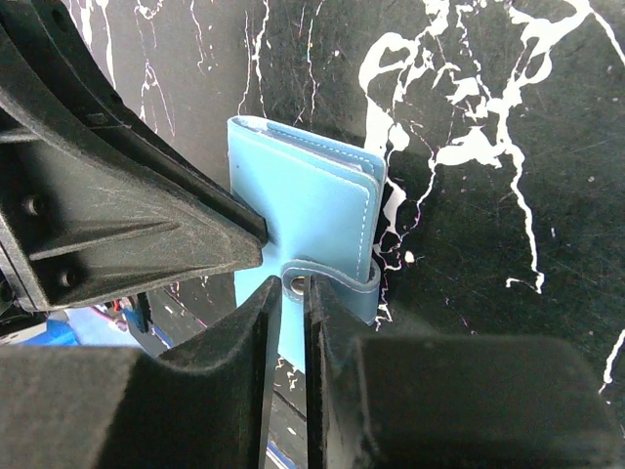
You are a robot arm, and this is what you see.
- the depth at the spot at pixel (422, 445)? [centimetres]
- Its depth is about 2.9 cm.
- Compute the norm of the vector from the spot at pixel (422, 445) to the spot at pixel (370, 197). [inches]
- roughly 3.9 in
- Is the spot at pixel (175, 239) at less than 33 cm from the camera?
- Yes.
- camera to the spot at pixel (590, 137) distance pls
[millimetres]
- Somewhere near 92 mm.
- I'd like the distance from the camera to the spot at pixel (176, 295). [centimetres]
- 30.5 cm, roughly.
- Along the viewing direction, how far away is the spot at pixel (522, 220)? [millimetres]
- 110 mm.
